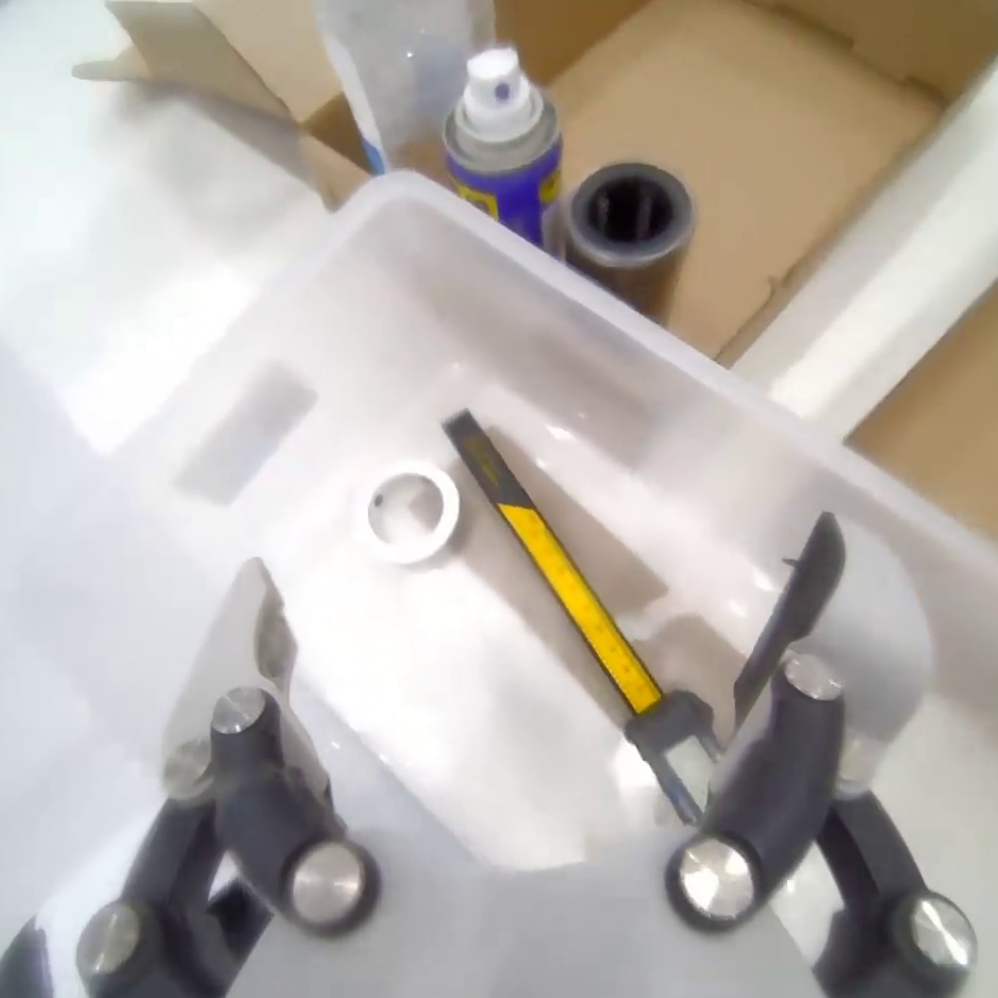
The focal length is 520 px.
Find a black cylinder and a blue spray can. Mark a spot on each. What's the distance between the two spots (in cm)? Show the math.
Black cylinder: pixel (630, 221), depth ≈ 21.1 cm
Blue spray can: pixel (501, 154), depth ≈ 17.5 cm
Gap across the image ≈ 5.2 cm
Depth gap = 21.1 - 17.5 = 3.6 cm
Total distance = √(gap across the image² + depth gap²) = √(5.2² + 3.6²) = 6.3 cm
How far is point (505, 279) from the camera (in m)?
0.178
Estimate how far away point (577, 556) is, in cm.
23.9
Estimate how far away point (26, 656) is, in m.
0.263
